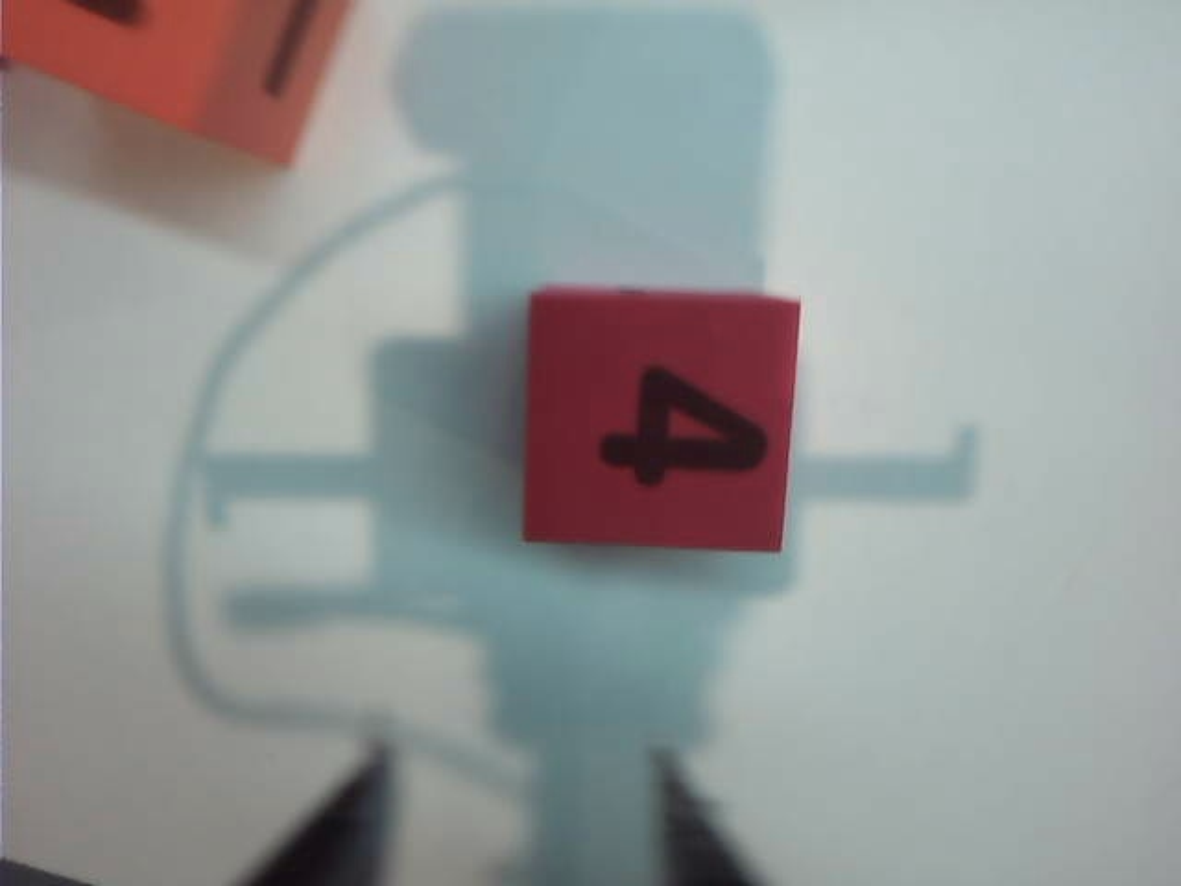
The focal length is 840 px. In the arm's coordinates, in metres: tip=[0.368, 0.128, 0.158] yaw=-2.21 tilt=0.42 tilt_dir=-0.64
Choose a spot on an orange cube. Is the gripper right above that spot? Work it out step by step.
Orange cube: at (227, 69)
Where the gripper would land: (573, 522)
Offset right in the picture ≈ -0.063 m
Offset up in the picture ≈ 0.096 m
Picture right, in the arm's axes = (cos(yaw), sin(yaw)) = (cos(-2.21), sin(-2.21)) = (-0.597, -0.803)
Picture up, in the arm's axes = (-sin(yaw), cos(yaw)) = (0.803, -0.597)
Move = offset right · picture right + offset up · picture up = -0.063 · (-0.597, -0.803) + 0.096 · (0.803, -0.597) = (0.115, -0.007) m
Goal = tip + move = (0.368, 0.128) + (0.115, -0.007) = (0.483, 0.121) m
Length of the move = √(0.115² + (-0.007)²) = 0.115 m
Lined up (within 0.02 m)? 0.115 ≥ 0.02, so no
